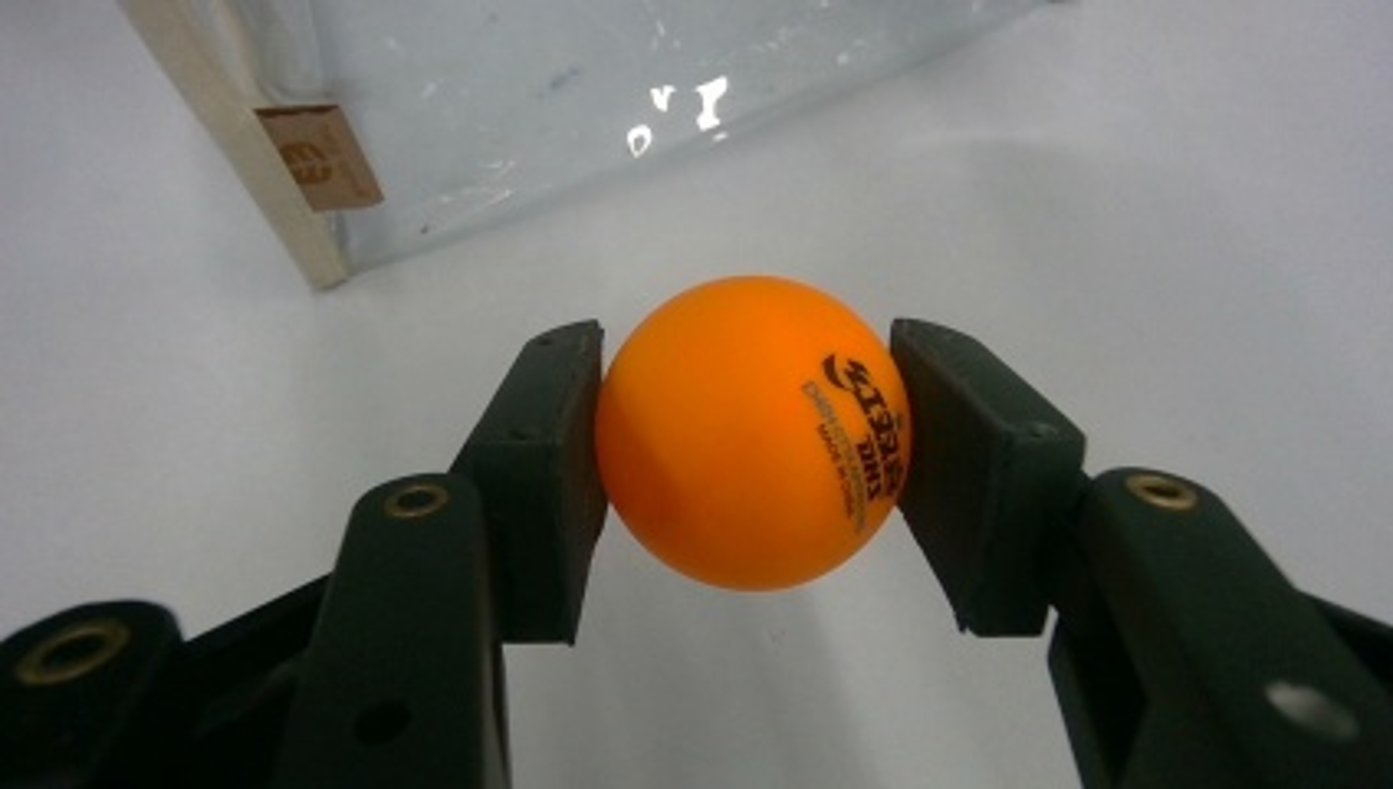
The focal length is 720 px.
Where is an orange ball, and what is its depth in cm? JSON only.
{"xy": [750, 415], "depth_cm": 8.5}
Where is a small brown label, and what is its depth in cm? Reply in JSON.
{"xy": [307, 129], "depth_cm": 15.9}
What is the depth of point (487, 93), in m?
0.223
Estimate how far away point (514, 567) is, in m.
0.079
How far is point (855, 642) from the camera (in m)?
0.169
